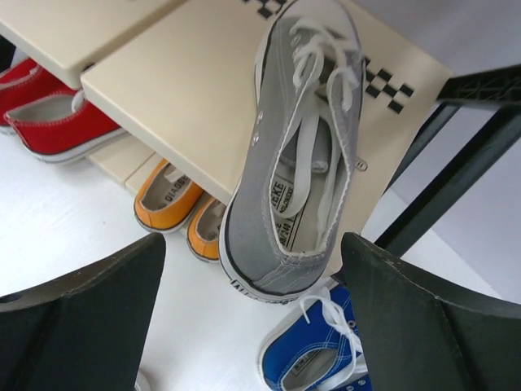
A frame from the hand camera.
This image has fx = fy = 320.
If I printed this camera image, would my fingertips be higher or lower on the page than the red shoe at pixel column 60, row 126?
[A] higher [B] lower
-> B
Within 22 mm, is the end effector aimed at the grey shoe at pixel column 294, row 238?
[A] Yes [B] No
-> B
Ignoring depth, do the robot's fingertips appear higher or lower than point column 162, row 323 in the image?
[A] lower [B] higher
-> B
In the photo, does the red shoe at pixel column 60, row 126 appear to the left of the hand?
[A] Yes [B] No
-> A
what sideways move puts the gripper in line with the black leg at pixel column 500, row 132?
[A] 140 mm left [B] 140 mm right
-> B
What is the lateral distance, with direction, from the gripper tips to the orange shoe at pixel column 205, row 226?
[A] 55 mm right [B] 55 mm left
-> B
